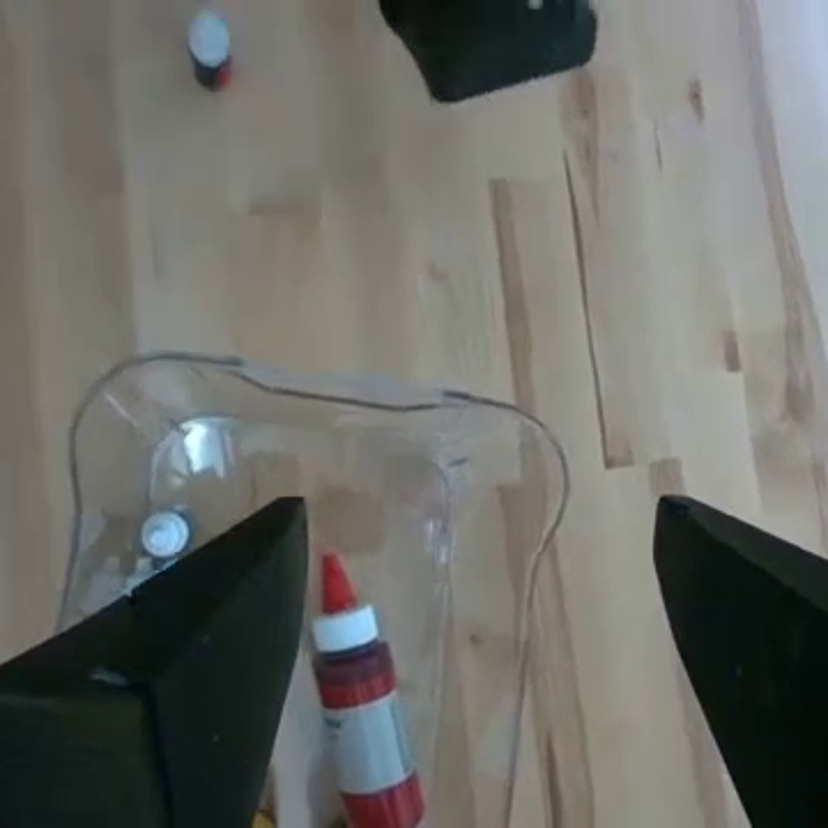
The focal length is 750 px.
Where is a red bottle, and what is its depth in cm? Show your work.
Location: (378, 783)
Edge pixels: (324, 700), (393, 684)
Apparent size = √((393 - 324)² + (700 - 684)²) = 71 px
Real size ≈ 3.0 cm
Distance = focal length · real size / apparent size = 750 · 3.0 / 71 = 31.7 cm
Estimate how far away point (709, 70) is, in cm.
42.0
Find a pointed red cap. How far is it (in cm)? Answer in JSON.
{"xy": [336, 594], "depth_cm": 32.5}
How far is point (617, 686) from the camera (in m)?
0.38
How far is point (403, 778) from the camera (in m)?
0.31
